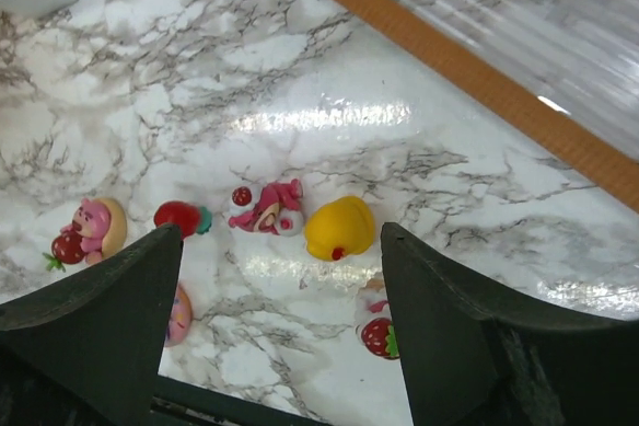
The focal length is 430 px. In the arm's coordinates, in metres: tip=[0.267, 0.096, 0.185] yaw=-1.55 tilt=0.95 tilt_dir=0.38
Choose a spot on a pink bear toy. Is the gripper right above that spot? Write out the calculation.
Pink bear toy: at (270, 210)
Going straight down, the gripper lands at: (396, 198)
Error right in the picture ~ -0.077 m
Error up in the picture ~ -0.006 m
Picture right, in the arm's axes = (cos(yaw), sin(yaw)) = (cos(-1.55), sin(-1.55)) = (0.021, -1.000)
Picture up, in the arm's axes = (-sin(yaw), cos(yaw)) = (1.000, 0.021)
Move = error right * picture right + error up * picture up = -0.077 * (0.021, -1.000) + (-0.006) * (1.000, 0.021) = (-0.008, 0.077) m
Goal = tip + move = (0.267, 0.096) + (-0.008, 0.077) = (0.259, 0.173) m
Length of the move = sqrt((-0.008)**2 + 0.077**2) = 0.077 m
Lined up (within 0.02 m)? 0.077 >= 0.02, so no
